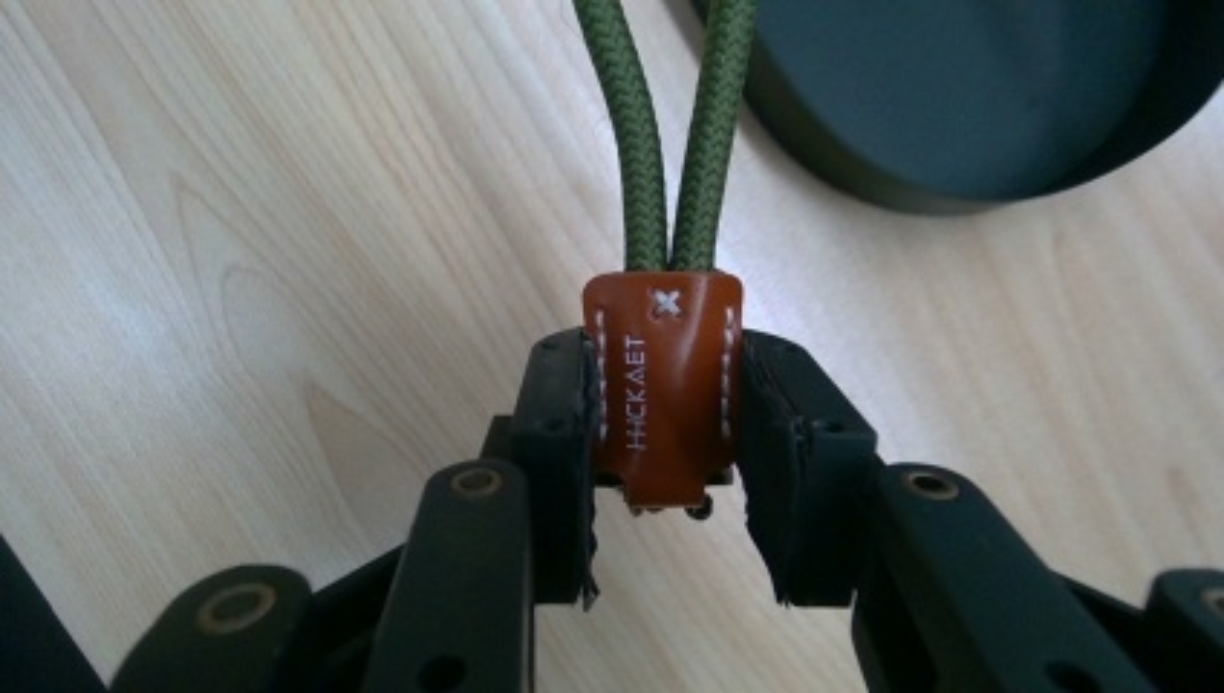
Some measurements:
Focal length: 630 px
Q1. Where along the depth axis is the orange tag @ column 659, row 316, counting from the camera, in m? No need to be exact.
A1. Approximately 0.09 metres.

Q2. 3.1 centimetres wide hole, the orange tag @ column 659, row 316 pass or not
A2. Yes.

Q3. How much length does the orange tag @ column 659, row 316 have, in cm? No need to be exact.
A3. Somewhere around 4 centimetres.

